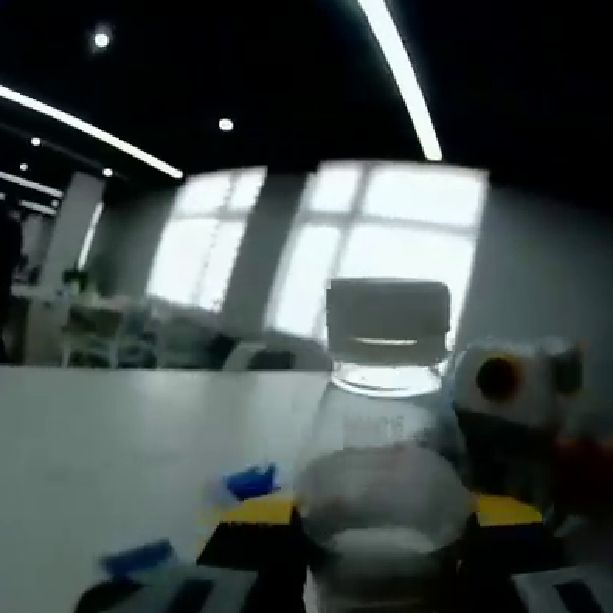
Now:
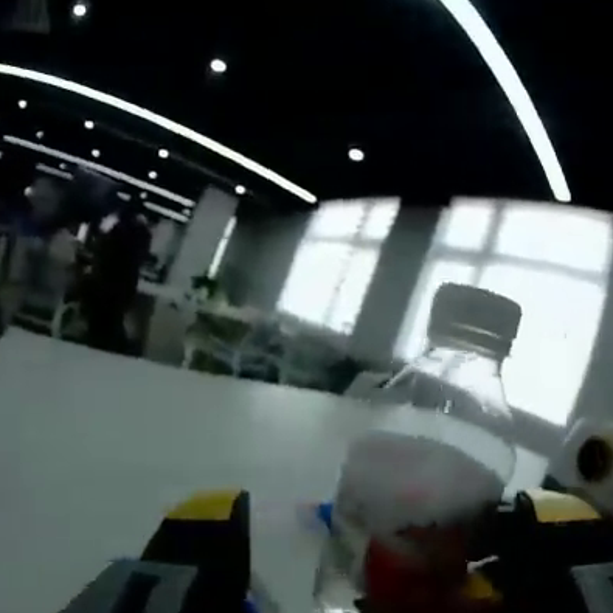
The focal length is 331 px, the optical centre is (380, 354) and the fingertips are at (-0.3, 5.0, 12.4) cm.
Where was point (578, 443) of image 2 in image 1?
[474, 366]
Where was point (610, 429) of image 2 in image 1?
[505, 348]
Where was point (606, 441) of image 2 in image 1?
[508, 362]
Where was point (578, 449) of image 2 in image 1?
[476, 371]
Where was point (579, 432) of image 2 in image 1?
[471, 355]
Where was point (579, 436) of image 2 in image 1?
[473, 360]
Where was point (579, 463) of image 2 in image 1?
[480, 383]
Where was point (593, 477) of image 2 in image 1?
[502, 397]
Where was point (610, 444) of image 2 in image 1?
[513, 364]
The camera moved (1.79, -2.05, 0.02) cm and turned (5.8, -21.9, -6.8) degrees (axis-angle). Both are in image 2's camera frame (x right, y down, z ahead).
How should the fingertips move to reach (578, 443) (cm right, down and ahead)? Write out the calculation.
Same point in image 1: (474, 366)
Lens distortion: too large to triangulate
Depth by eye ≈ 16.5 cm
Right of the camera ≈ 11.7 cm
Down from the camera ≈ 5.3 cm
Offset = (right, down, depth) - fingertips = (11.7, 5.3, 16.5) - (-0.3, 5.0, 12.4) = (12.0, 0.3, 4.1) cm
Between the fingers? no
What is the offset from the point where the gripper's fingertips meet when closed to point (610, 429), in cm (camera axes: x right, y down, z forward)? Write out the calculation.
Same point in image 1: (505, 348)
Lens distortion: too large to triangulate
Depth by eye ≈ 14.6 cm
Right of the camera ≈ 12.7 cm
Down from the camera ≈ 4.1 cm
Offset = (right, down, depth) - fingertips = (12.7, 4.1, 14.6) - (-0.3, 5.0, 12.4) = (13.0, -0.9, 2.2) cm
Between the fingers? no
